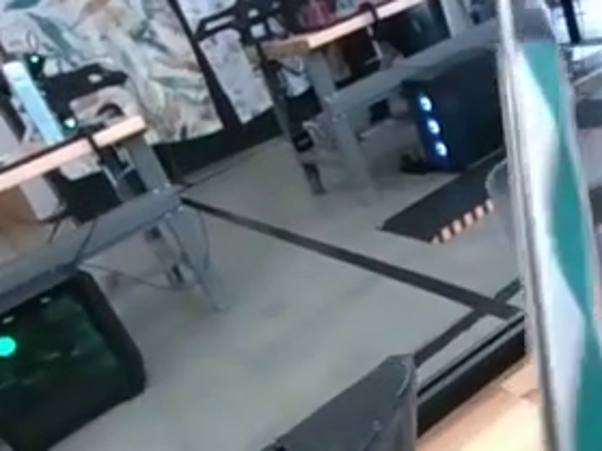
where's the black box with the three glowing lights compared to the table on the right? it's underneath the table, near the floor.
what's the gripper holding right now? nothing that i can see
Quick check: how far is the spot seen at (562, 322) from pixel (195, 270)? about 3.07 m
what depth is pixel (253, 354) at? about 2.56 m
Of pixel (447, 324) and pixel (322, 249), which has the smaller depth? pixel (447, 324)
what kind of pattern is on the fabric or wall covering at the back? it has a leafy-looking pattern on a pale background.
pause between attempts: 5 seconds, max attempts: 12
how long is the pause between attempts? 5 seconds
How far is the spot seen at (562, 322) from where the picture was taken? about 0.10 m
